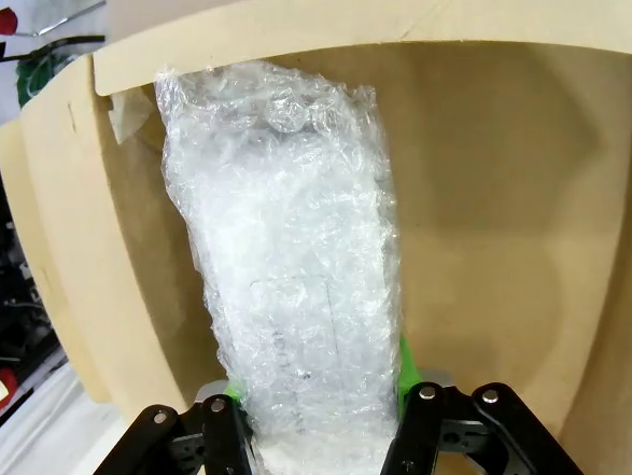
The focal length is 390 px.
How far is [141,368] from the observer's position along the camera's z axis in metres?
0.144

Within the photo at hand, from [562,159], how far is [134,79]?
161 millimetres

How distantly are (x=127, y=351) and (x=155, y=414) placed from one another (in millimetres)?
55

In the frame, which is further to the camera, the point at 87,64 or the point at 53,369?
the point at 53,369

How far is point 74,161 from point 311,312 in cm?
9.3

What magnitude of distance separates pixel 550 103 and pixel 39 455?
1521 millimetres

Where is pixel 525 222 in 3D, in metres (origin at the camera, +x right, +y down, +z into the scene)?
(0.094, -0.007, 0.157)

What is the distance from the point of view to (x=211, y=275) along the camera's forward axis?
0.325ft

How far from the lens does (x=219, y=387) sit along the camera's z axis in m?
0.117

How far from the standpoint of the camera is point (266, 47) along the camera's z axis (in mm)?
73

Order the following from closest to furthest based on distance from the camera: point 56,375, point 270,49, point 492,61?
1. point 270,49
2. point 492,61
3. point 56,375

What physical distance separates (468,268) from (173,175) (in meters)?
0.139

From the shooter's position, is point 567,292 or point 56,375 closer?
point 567,292

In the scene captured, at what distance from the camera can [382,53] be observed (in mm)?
145

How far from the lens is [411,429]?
3.48 inches

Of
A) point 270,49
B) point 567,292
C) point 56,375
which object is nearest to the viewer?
point 270,49

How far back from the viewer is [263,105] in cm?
8.4

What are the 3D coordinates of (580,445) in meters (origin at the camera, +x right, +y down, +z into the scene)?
(0.155, 0.122, 0.168)

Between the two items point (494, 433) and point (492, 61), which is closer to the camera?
point (494, 433)

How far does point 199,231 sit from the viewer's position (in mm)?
95

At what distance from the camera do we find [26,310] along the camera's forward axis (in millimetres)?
1730

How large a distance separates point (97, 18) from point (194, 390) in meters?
1.445

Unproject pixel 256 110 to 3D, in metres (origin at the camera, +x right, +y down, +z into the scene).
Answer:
(-0.013, -0.029, 0.085)
